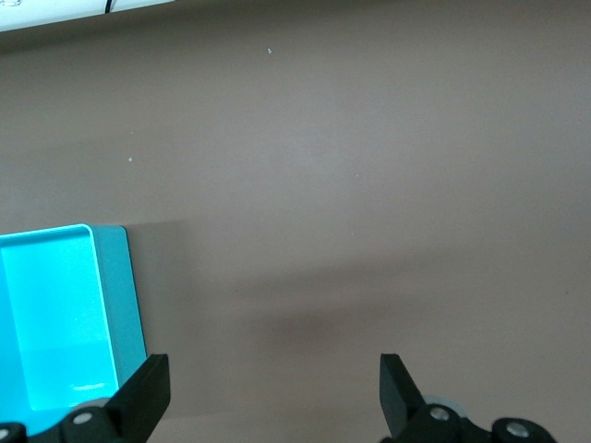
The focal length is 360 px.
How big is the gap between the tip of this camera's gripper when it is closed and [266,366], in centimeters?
47.1

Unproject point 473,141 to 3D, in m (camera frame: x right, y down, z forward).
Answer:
(0.271, -0.130, 0.551)

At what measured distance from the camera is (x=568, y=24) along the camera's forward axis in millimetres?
530

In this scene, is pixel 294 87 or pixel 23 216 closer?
pixel 294 87

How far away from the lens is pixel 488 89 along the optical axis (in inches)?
21.39

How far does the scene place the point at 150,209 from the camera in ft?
1.93

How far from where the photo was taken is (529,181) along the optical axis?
0.55 meters

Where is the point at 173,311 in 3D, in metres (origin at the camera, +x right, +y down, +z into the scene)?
(-0.211, 0.145, 0.601)

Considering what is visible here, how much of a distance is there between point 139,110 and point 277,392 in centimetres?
52.0

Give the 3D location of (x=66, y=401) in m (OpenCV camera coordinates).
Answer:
(-0.406, 0.307, 0.620)

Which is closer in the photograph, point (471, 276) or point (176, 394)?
point (471, 276)

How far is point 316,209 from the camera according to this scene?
1.881 feet

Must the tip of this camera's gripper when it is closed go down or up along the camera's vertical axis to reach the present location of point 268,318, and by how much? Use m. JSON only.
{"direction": "down", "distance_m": 0.092}

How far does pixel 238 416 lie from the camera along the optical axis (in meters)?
0.61

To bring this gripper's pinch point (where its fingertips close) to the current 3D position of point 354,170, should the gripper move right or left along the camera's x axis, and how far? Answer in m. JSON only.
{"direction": "right", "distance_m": 0.098}

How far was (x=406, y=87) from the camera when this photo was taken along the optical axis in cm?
55.0

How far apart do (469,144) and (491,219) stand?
0.12 meters

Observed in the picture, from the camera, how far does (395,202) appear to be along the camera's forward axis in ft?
1.85

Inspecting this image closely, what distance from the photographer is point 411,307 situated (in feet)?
1.89

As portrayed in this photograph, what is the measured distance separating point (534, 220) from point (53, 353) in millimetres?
829

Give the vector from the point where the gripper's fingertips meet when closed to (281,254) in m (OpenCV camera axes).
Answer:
(-0.017, -0.016, 0.418)

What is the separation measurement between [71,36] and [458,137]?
638 mm

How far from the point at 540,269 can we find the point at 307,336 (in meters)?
0.39

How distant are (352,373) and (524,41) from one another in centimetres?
58.3
